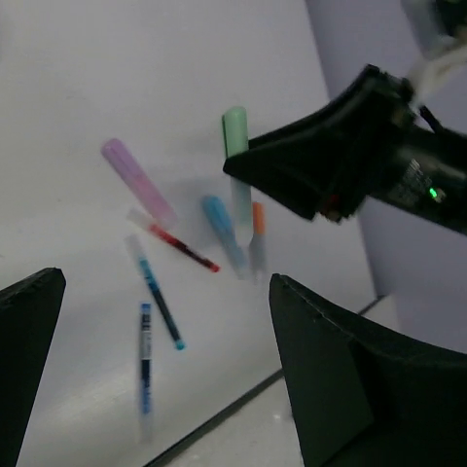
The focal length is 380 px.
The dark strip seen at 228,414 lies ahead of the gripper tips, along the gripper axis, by 2 inches.
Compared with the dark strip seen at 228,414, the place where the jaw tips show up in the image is higher.
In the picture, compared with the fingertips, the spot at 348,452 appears lower.
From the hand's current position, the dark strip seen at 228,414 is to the right.
